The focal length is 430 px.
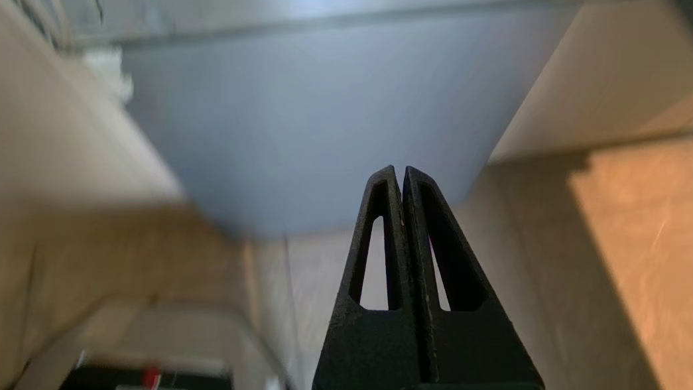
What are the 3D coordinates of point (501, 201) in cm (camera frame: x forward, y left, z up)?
(114.5, -42.2, -1.9)

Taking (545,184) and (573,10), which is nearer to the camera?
(573,10)

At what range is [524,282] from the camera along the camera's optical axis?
3.464 ft

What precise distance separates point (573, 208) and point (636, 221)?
0.169 metres

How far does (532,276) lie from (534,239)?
3.99 inches

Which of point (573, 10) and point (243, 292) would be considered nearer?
point (573, 10)

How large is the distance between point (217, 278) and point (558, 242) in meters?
0.876

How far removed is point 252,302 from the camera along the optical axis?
1041 millimetres

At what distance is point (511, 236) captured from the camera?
43.48 inches

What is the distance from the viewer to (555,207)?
113.2 centimetres

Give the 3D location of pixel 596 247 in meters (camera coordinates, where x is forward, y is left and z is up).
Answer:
(1.083, -0.652, -0.138)

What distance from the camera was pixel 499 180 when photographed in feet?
3.836

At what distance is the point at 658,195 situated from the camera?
44.65 inches

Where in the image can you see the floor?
(667,253)

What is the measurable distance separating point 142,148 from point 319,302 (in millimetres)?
523

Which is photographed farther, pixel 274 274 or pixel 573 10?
pixel 274 274

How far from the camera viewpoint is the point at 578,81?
0.841 meters

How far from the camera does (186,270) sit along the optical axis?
107.6cm
